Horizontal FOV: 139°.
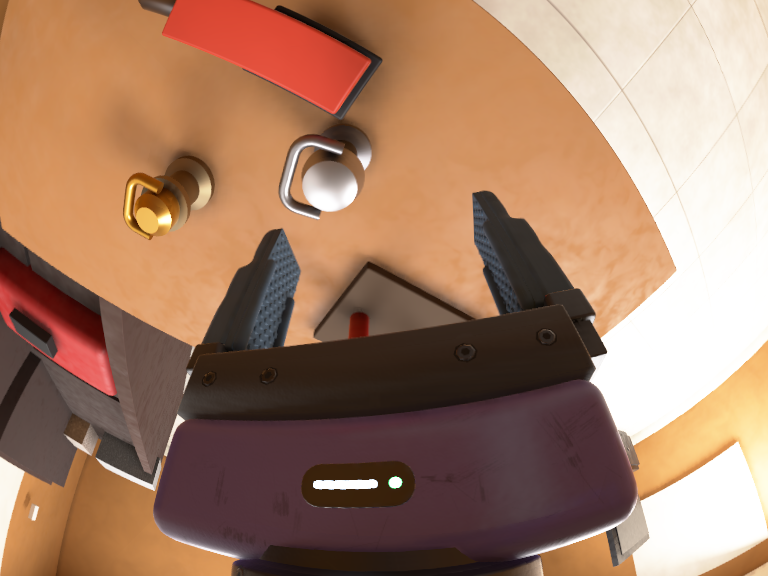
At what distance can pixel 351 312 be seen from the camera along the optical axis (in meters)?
0.354

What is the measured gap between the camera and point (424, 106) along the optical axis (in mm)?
226

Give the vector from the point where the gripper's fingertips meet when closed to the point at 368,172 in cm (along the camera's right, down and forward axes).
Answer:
(-1.2, -7.4, 11.3)

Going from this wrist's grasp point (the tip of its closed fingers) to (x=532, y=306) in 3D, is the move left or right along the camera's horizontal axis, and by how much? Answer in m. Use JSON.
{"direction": "right", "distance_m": 0.043}

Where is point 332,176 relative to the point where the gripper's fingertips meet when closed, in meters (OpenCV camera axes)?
(-0.029, -0.040, 0.027)

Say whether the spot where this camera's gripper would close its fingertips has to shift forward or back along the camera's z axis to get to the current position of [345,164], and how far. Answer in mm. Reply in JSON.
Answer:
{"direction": "forward", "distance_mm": 27}

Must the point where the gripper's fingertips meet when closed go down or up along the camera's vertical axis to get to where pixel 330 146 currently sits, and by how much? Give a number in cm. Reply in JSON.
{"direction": "up", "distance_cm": 5.6}

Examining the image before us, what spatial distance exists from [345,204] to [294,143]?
0.050 meters

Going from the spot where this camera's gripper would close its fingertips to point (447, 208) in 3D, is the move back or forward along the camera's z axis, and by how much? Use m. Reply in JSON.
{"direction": "forward", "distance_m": 0.136}

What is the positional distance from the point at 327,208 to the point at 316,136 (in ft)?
0.153

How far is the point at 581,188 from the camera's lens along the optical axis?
0.267 metres

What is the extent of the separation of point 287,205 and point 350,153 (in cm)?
5.3

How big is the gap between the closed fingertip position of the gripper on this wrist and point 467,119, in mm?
157

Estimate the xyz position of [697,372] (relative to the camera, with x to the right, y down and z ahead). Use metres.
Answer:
(3.410, 0.919, 2.129)

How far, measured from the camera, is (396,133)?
0.791 feet

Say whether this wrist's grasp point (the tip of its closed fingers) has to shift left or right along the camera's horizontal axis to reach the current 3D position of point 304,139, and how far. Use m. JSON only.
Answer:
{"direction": "left", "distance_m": 0.045}

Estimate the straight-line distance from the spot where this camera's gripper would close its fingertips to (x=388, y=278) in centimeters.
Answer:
17.4

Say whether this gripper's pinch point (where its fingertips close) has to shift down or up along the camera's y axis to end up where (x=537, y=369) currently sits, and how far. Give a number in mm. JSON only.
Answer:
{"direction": "down", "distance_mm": 42}

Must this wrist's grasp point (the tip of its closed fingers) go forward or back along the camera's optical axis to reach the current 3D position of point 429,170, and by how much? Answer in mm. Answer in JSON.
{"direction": "forward", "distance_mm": 112}

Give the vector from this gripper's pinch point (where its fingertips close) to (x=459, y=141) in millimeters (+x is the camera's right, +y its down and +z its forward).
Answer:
(66, -98, 94)
